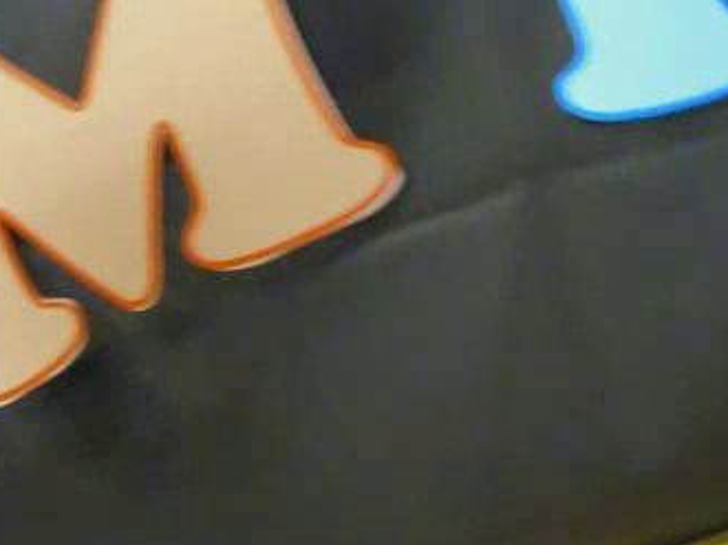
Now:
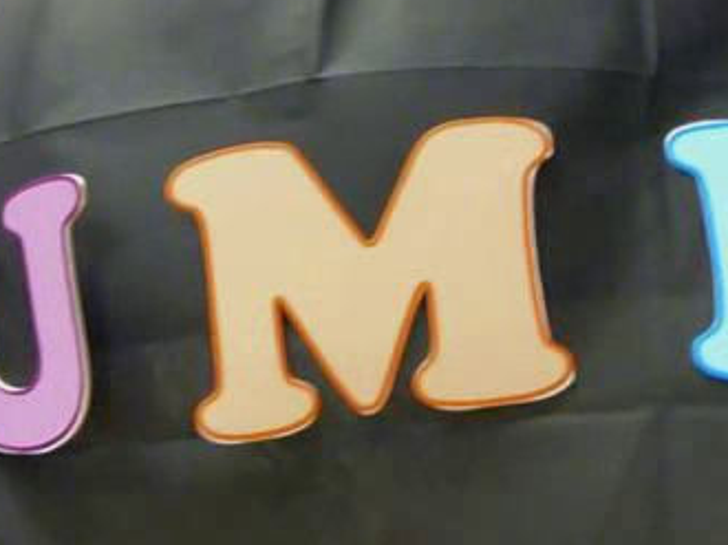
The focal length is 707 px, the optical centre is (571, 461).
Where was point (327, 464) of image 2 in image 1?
[129, 389]
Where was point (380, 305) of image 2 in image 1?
[114, 171]
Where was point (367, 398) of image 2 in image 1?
[137, 289]
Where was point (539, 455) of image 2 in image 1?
[387, 290]
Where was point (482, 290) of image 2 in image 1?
[237, 106]
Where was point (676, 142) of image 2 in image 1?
out of view
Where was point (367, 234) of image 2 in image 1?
[74, 97]
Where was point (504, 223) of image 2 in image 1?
[245, 21]
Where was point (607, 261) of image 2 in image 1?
[406, 23]
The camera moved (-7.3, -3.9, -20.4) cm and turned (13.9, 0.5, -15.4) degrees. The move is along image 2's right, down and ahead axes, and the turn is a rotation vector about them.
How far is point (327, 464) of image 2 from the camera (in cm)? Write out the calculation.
In image 1: (129, 389)
Lens distortion: too large to triangulate
Depth: about 64.3 cm
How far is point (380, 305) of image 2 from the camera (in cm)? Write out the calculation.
In image 1: (114, 171)
Lens distortion: too large to triangulate
Depth: about 61.6 cm
